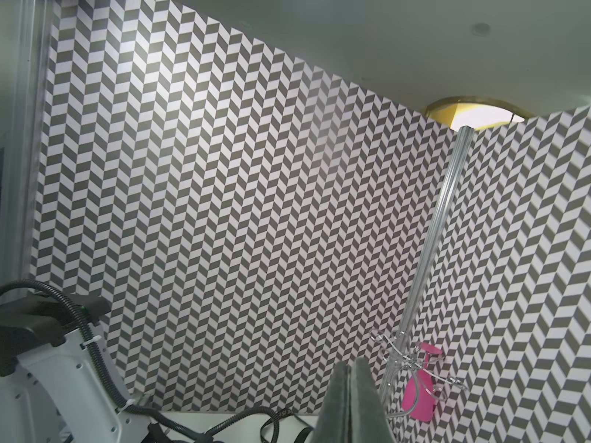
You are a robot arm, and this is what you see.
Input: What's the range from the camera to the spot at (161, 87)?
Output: 609 mm
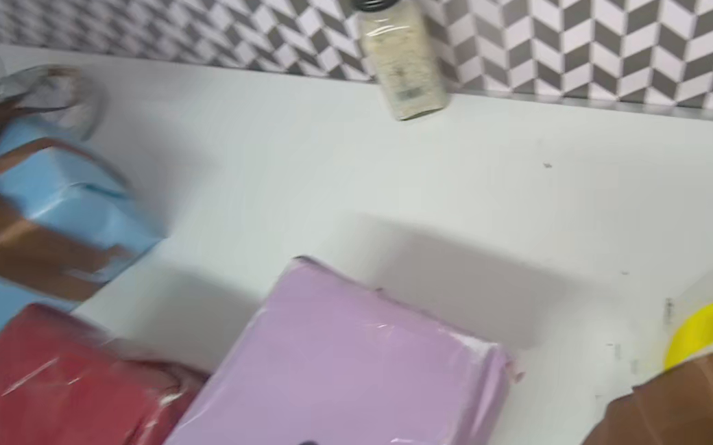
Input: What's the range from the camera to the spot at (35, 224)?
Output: 395 mm
